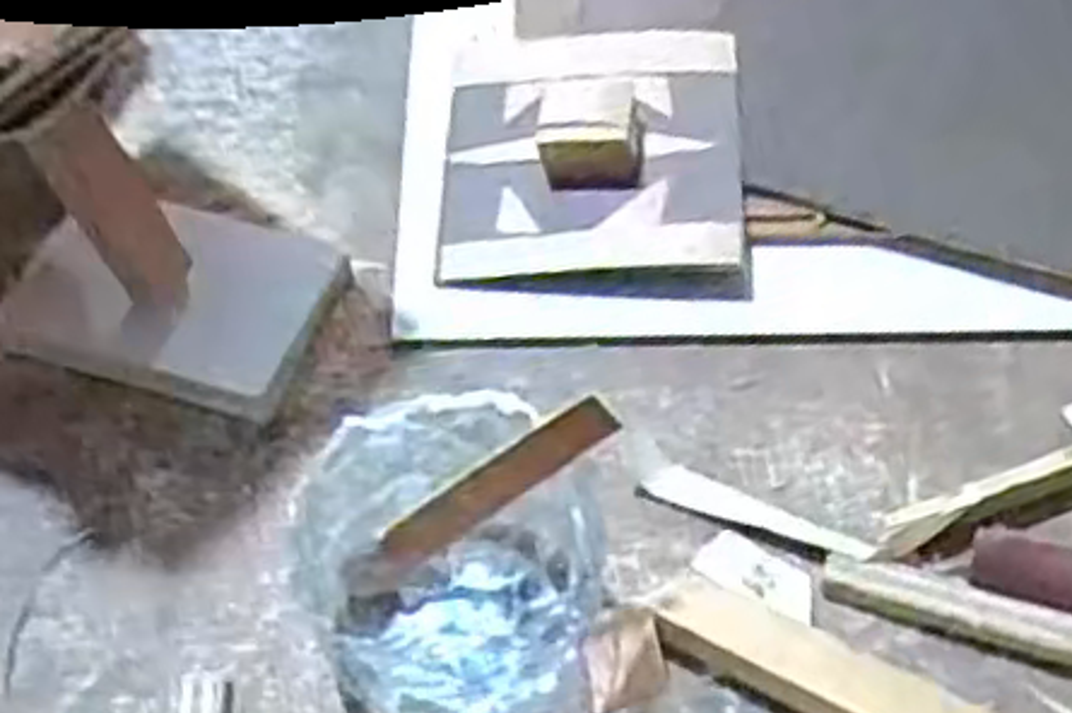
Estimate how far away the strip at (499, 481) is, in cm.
42.1
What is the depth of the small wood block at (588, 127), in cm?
53.6
